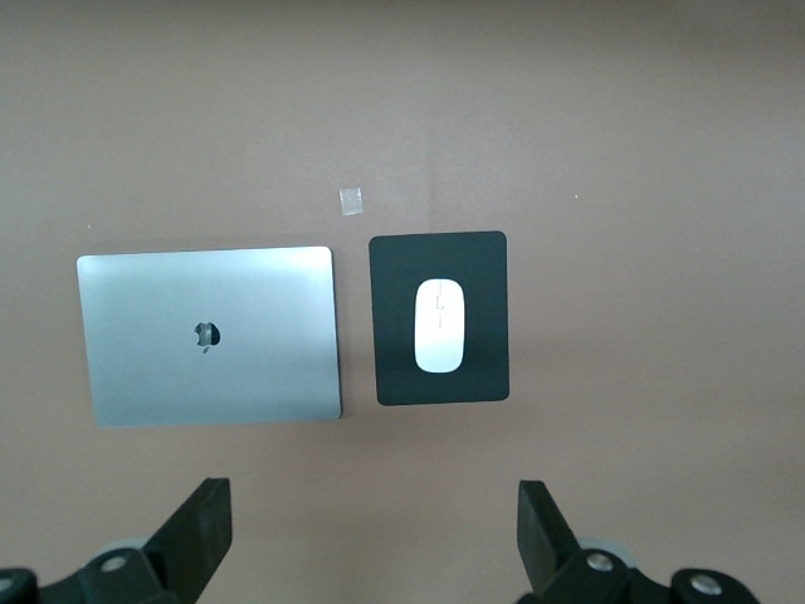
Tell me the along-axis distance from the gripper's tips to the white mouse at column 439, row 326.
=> 0.428 m
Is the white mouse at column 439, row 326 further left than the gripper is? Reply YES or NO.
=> NO
